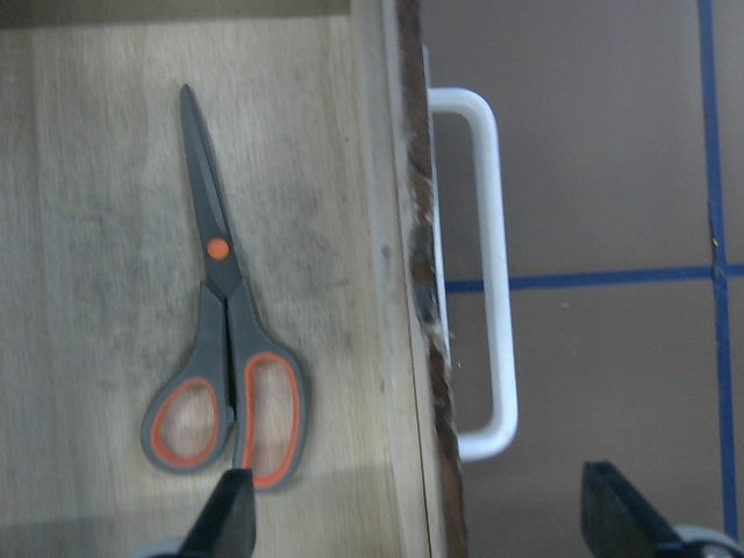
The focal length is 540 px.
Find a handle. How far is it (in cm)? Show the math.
Location: (174, 446)
Endpoints: (167, 470), (225, 335)
Apparent span = √((225 − 167)² + (470 − 335)²) = 147 px
True span ≈ 7.0 cm
Distance = focal length × true span ÷ apparent span = 540 × 7.0 ÷ 147 = 25.7 cm
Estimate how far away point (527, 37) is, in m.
0.38
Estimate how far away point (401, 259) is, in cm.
23.1
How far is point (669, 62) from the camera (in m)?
0.38
